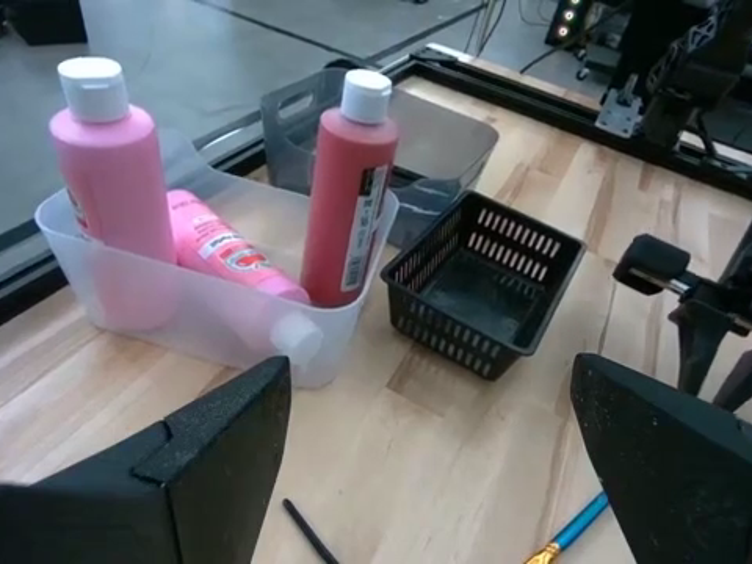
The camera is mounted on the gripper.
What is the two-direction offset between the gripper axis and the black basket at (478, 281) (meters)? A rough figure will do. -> right 0.07 m, down 0.09 m
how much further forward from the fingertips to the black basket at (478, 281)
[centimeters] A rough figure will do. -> approx. 31 cm
